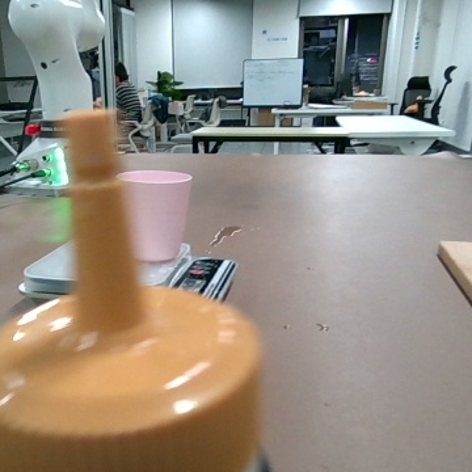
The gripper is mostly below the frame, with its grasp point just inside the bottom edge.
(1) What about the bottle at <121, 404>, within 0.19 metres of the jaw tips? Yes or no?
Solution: yes
